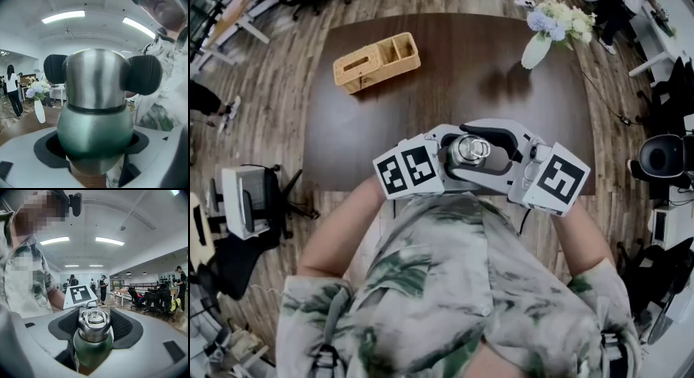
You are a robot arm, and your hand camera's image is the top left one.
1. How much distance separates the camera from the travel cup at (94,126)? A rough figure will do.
Approximately 5 cm
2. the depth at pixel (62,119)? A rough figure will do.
Approximately 6 cm
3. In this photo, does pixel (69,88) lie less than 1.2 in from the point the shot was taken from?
No
